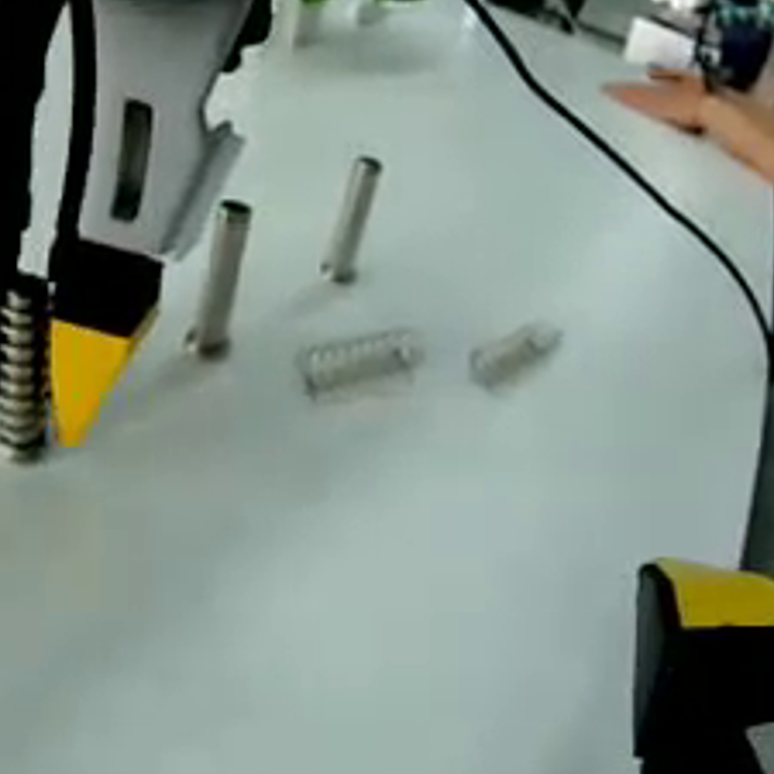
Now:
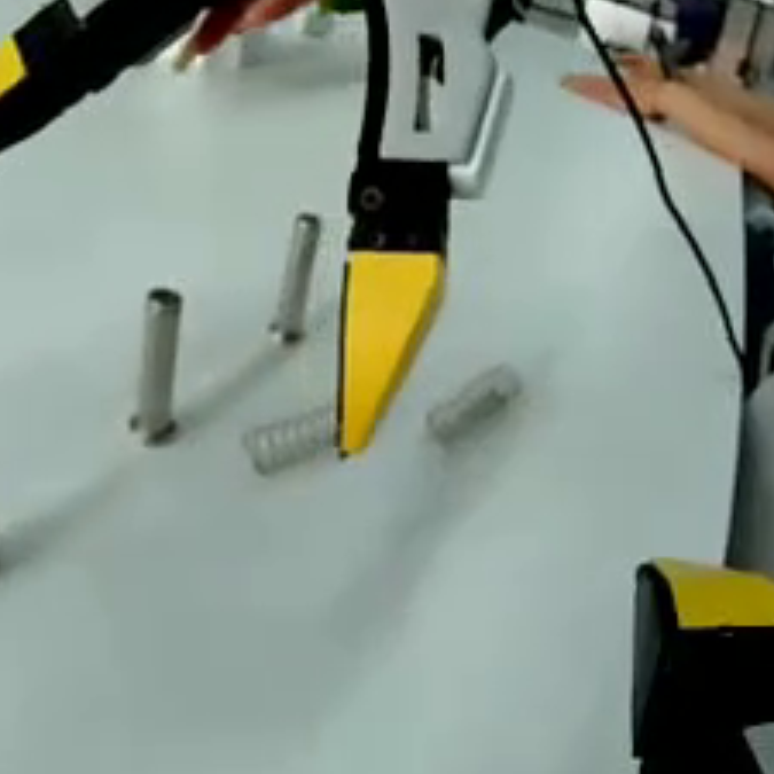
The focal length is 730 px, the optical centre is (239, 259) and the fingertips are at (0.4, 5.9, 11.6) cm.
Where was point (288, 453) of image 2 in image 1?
[338, 375]
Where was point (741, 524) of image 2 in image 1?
[762, 494]
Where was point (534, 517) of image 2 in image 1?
[570, 462]
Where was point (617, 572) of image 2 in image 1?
[625, 565]
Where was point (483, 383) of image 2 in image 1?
[523, 334]
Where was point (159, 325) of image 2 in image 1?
[227, 238]
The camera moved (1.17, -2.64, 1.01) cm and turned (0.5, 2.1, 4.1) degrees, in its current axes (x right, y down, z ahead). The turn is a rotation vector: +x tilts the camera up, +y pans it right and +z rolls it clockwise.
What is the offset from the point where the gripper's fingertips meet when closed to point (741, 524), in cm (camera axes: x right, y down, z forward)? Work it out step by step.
Match in image 1: (762, 494)
Lens distortion: too large to triangulate
Depth ~ 25.4 cm
Right of the camera ~ 22.4 cm
Down from the camera ~ 11.9 cm
Offset = (right, down, depth) - fingertips = (22.4, 11.9, 25.4) - (0.4, 5.9, 11.6) = (22.0, 6.0, 13.8) cm
Would closing now pinch that exact spot? no
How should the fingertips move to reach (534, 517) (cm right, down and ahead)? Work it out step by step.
Match in image 1: (570, 462)
Lens distortion: too large to triangulate
Depth ~ 23.9 cm
Right of the camera ~ 10.8 cm
Down from the camera ~ 9.4 cm
Offset = (right, down, depth) - fingertips = (10.8, 9.4, 23.9) - (0.4, 5.9, 11.6) = (10.4, 3.5, 12.3) cm
Would closing now pinch that exact spot? no
